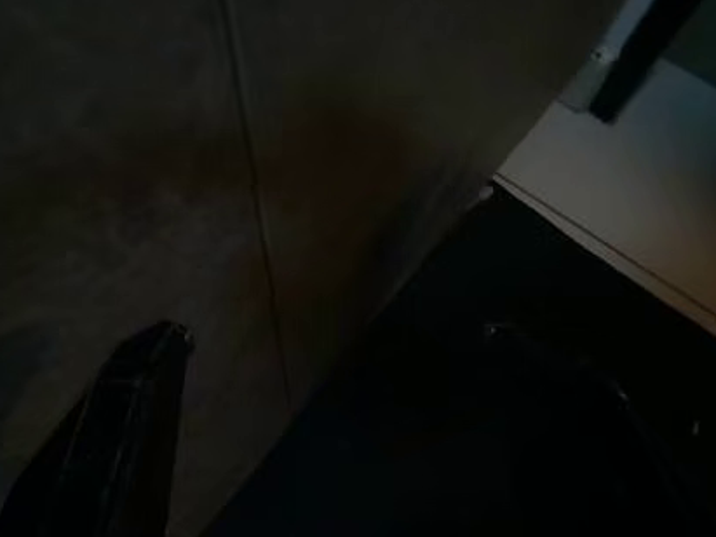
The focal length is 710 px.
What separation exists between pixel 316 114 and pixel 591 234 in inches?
26.22

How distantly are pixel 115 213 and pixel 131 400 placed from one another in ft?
0.447

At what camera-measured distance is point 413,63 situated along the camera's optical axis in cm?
35.8

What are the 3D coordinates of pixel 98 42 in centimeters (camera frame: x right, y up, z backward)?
(-6.1, 5.3, -16.0)

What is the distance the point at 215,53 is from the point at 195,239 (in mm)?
84

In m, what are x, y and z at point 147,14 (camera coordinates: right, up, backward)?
(-0.052, 0.063, -0.170)

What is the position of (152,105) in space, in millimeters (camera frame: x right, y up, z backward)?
(-59, 46, -195)

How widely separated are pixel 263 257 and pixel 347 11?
0.130 metres

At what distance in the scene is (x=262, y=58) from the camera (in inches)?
9.12

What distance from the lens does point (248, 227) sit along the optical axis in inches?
12.03

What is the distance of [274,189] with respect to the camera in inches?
11.98

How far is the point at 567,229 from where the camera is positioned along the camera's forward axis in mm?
891

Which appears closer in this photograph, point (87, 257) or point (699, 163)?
point (87, 257)

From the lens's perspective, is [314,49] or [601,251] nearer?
[314,49]

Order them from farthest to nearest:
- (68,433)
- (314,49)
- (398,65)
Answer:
(398,65) > (314,49) > (68,433)

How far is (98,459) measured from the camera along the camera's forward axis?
0.077m

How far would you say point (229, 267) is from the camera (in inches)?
12.45

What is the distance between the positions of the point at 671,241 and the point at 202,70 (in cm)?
80.7

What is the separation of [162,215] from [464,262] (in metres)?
0.650

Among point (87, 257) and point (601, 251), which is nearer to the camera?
point (87, 257)

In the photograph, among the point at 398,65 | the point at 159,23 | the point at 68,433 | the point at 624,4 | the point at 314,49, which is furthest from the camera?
the point at 624,4

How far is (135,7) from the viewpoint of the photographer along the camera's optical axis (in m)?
0.165

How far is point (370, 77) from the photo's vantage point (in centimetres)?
32.0
